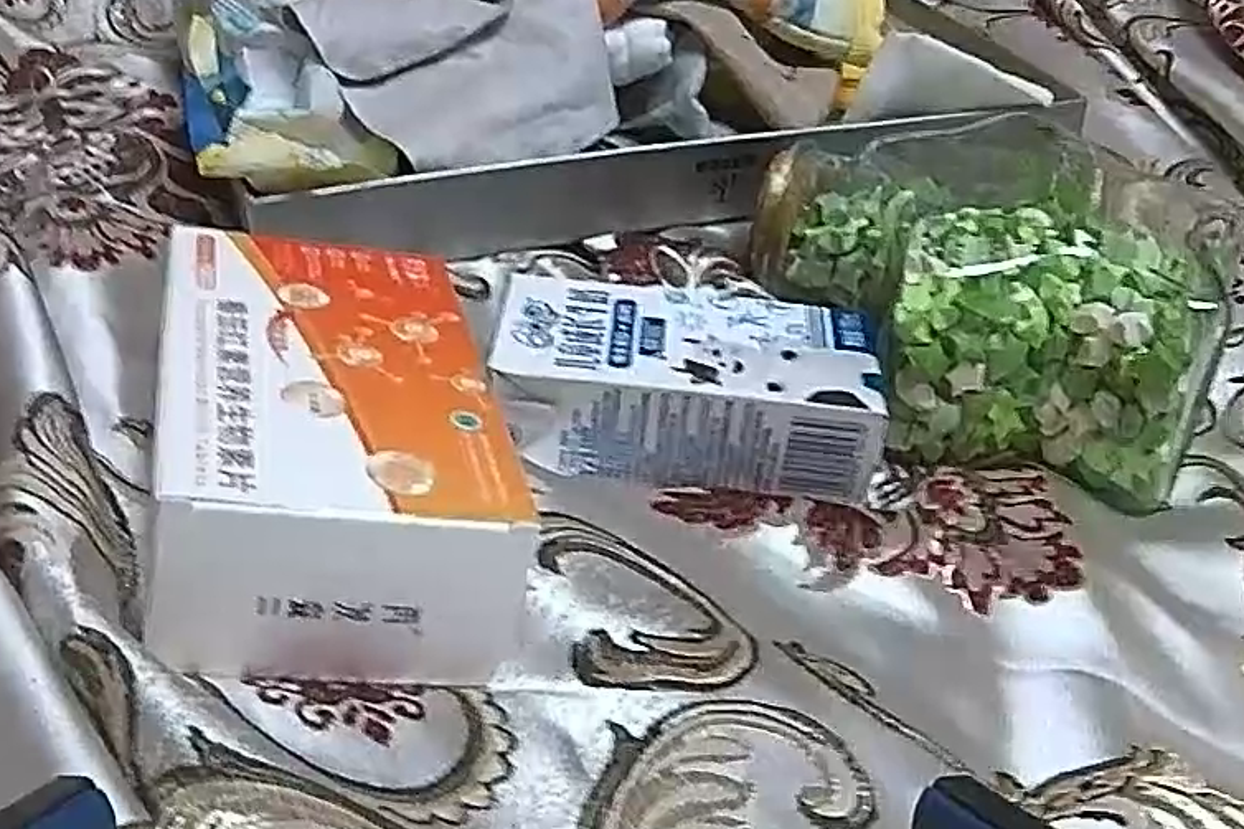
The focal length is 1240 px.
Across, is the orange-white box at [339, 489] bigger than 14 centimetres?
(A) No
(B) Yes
A

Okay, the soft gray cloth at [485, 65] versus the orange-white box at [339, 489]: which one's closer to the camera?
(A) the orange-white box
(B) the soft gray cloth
A

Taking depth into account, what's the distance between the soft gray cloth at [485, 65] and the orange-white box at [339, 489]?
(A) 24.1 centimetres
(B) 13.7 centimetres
A

